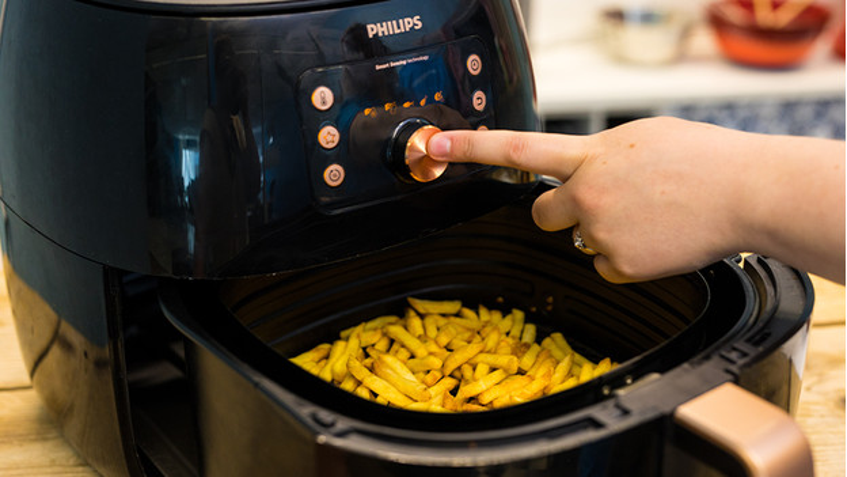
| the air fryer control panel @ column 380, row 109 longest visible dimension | 12 cm |
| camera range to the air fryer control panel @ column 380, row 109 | 81 cm |
